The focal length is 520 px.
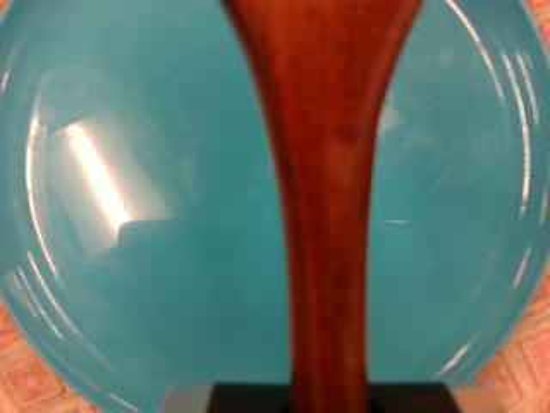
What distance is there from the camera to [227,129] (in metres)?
0.16

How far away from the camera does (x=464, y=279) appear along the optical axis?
16.4cm

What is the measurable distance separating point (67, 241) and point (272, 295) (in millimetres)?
64

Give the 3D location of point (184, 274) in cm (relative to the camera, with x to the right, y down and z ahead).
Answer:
(-3.1, 2.1, 16.3)

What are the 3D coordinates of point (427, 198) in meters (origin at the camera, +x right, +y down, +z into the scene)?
(0.045, -0.002, 0.164)

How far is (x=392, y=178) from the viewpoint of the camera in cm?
16.3

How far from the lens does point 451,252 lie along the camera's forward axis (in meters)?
0.16

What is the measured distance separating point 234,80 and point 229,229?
0.05 m

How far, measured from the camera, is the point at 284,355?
164 mm

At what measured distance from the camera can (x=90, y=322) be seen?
16.2 cm

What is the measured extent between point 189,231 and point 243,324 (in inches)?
1.31

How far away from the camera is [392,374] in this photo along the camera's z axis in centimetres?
16.4

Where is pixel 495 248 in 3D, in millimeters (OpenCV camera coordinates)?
(66, 13, 164)

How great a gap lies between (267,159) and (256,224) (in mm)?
21

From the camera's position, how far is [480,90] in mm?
165

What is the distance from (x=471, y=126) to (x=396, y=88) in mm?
27

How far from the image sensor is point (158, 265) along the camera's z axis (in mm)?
162

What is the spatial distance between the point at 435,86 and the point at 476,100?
14 millimetres
